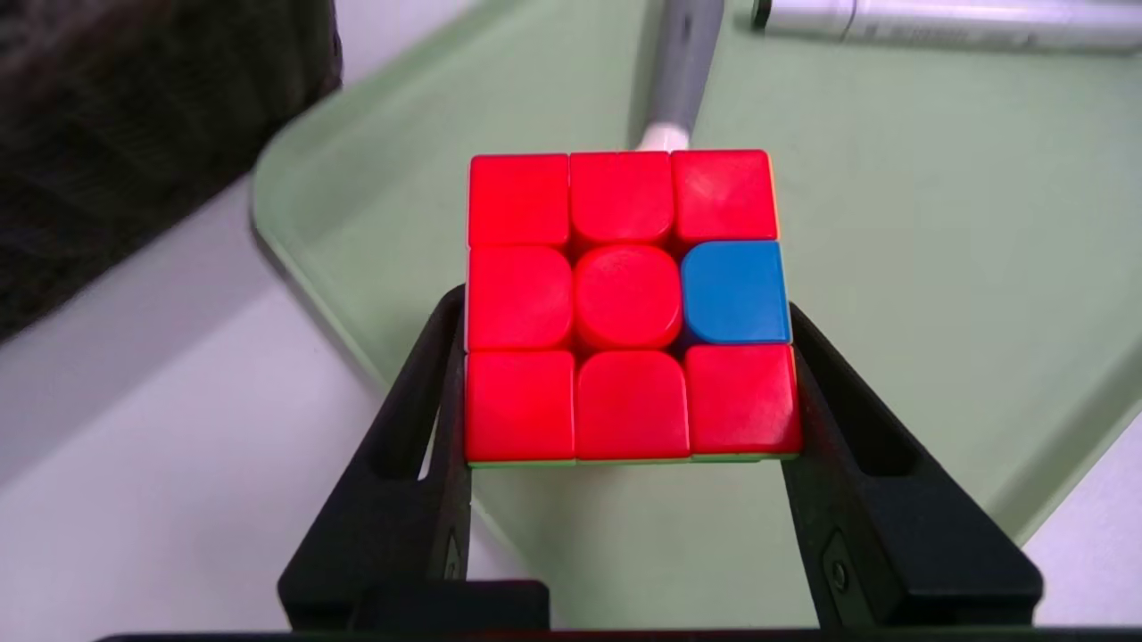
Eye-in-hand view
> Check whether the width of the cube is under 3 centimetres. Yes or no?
No
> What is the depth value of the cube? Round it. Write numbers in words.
Eleven centimetres
